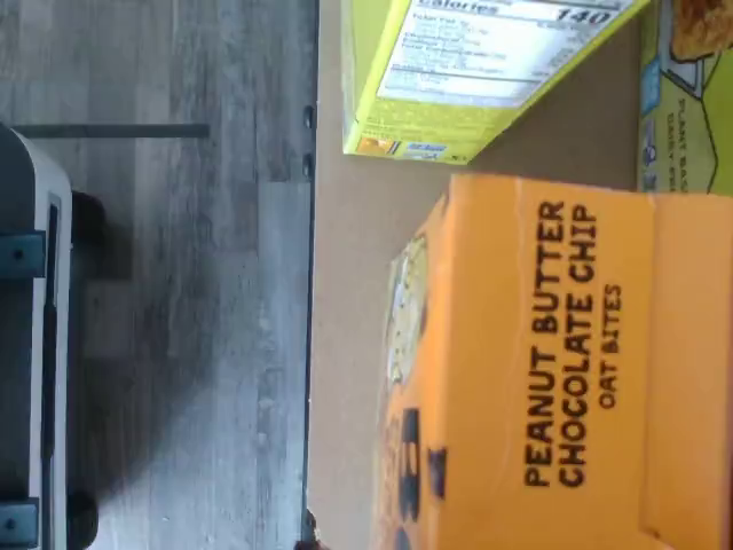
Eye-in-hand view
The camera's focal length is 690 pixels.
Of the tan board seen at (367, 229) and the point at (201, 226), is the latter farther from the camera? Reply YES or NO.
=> YES
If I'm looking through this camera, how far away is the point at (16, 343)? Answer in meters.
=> Roughly 0.633 meters from the viewpoint.
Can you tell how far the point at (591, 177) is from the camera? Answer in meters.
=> It's roughly 0.266 meters from the lens.
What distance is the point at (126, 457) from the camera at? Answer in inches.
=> Maybe 37.3 inches.
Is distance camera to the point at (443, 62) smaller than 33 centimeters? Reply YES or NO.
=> YES
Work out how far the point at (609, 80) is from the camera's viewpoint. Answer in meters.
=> Around 0.268 meters.
